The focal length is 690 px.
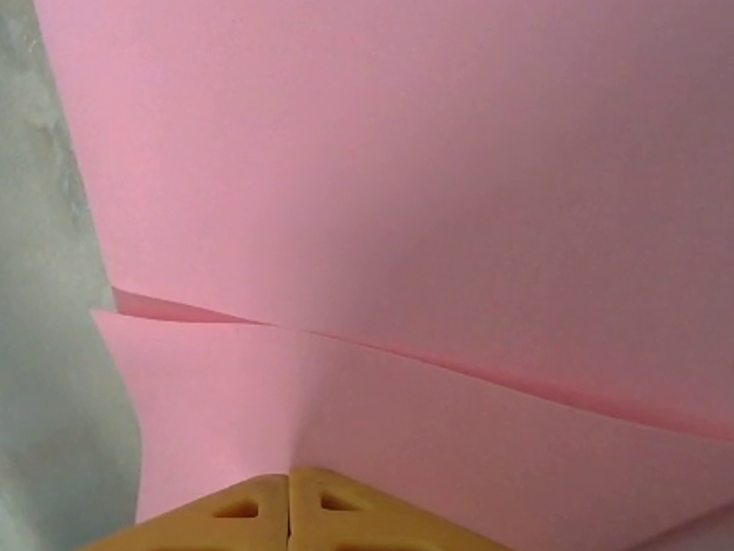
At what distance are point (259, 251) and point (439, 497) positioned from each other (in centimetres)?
3.5

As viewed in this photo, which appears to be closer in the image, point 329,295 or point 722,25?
point 722,25

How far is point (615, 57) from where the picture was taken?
51 mm

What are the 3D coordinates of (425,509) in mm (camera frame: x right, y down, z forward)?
(6, 26, 80)

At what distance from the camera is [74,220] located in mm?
120

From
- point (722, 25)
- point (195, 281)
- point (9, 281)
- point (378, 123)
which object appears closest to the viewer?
point (722, 25)

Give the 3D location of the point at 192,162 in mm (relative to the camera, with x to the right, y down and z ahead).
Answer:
(-23, -15, 87)

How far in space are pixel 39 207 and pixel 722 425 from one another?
0.392 ft

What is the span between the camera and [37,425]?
0.570ft

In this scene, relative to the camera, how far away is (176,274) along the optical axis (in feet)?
0.322

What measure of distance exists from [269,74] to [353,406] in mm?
39

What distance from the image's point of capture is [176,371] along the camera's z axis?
105 millimetres

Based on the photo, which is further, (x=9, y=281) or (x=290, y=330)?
(x=9, y=281)

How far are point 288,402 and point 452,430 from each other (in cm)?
2.5

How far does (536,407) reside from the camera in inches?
2.56

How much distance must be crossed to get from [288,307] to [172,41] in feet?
0.117

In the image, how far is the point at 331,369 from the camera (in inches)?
3.20

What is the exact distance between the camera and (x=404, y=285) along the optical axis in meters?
0.071

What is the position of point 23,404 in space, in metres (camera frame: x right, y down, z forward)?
(-0.092, 0.035, 0.177)

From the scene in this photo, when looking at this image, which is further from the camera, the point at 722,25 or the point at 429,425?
the point at 429,425

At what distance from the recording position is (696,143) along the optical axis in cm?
4.9

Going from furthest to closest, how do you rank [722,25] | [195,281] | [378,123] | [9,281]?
[9,281], [195,281], [378,123], [722,25]

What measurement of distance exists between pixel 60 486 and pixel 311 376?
126mm
